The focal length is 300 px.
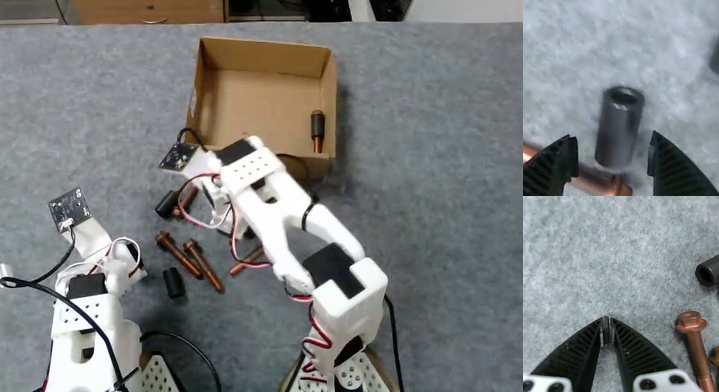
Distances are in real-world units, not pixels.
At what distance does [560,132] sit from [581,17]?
58mm

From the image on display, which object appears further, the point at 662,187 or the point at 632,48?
the point at 632,48

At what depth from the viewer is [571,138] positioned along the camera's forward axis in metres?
0.120

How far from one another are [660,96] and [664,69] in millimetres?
13

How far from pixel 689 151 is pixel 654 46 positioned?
5.8cm

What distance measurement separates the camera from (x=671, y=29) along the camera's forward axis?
0.384ft

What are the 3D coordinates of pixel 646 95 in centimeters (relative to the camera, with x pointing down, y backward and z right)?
(-0.1, -13.2, 1.1)

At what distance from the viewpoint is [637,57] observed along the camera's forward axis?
12.3 cm

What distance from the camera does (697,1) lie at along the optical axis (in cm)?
11.2

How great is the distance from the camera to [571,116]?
139mm

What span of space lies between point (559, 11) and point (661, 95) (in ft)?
0.182

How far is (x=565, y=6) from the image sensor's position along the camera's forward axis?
0.114 meters

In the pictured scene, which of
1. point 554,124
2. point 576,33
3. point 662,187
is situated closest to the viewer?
point 662,187

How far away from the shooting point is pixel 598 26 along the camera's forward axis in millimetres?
117

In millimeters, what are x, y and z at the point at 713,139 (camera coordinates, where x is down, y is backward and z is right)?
(19, -143, 43)

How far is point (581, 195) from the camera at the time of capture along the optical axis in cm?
16.6

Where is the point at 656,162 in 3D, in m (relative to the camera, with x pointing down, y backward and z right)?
(0.024, -0.111, 0.013)

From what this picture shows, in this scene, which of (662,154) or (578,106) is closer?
(662,154)

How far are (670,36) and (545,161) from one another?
68 mm

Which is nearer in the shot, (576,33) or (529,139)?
(576,33)

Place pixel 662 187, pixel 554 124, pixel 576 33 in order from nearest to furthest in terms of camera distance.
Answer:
1. pixel 662 187
2. pixel 576 33
3. pixel 554 124

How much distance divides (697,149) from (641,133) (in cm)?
2.8

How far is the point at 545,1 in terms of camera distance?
11.3 centimetres
